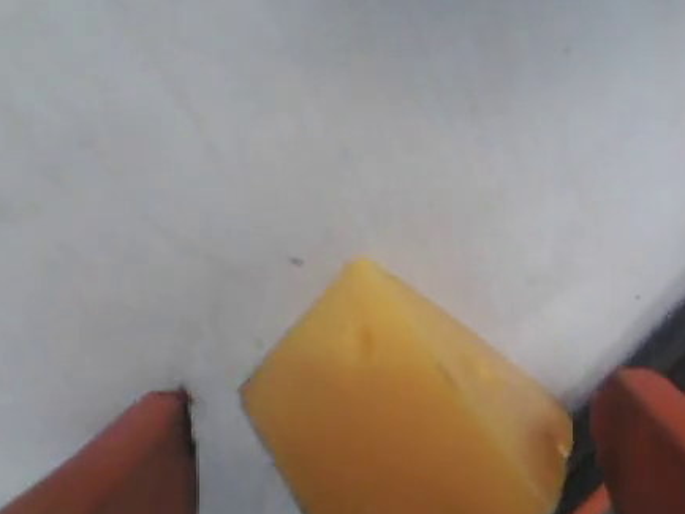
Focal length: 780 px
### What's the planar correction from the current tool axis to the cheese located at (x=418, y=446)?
right: 1 mm and up: 8 mm

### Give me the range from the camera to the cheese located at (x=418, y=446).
approximately 108 mm

